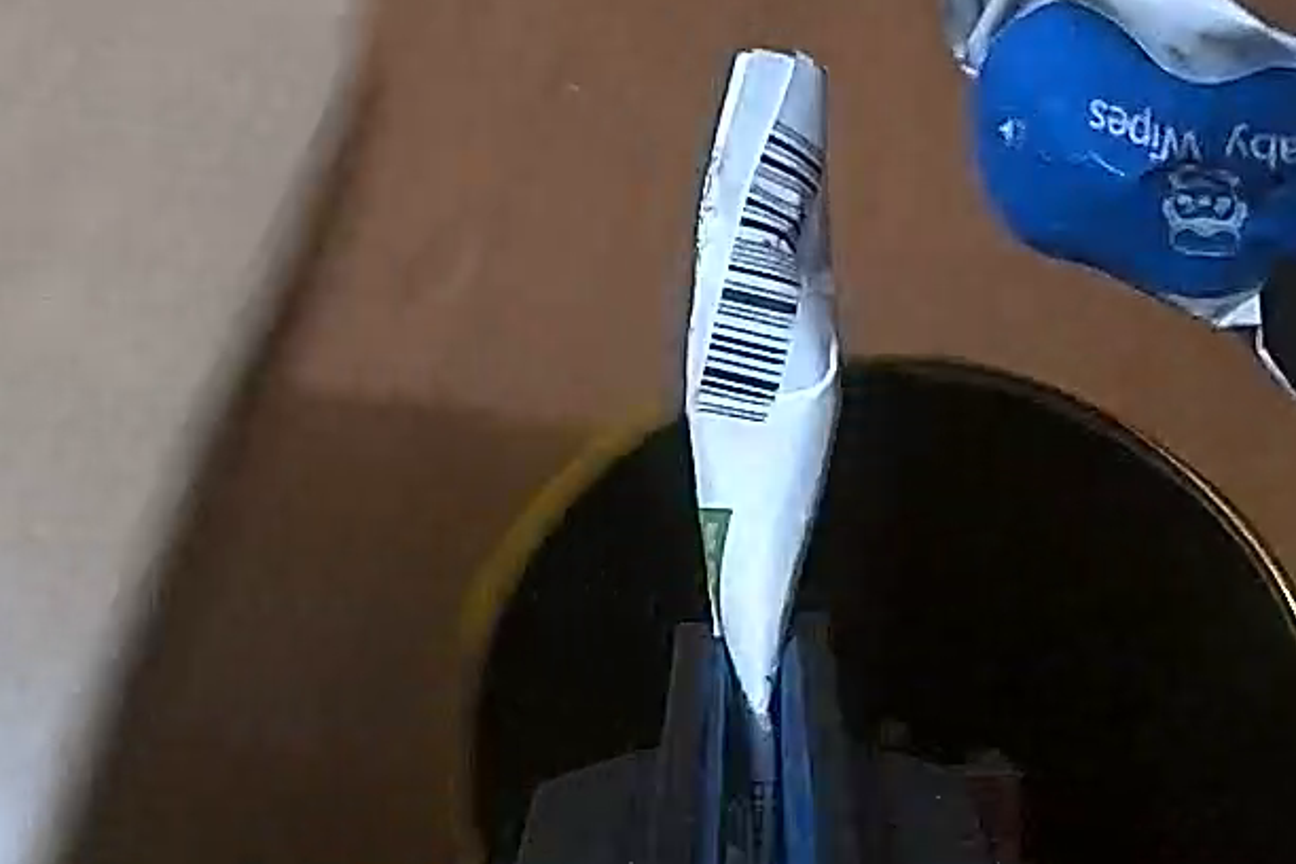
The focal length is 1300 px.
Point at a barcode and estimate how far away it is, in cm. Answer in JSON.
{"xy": [761, 320], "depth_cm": 13.4}
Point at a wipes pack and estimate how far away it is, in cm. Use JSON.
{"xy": [1237, 151], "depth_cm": 15.5}
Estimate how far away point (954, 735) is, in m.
0.53
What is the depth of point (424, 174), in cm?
75.0
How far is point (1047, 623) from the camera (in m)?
0.45
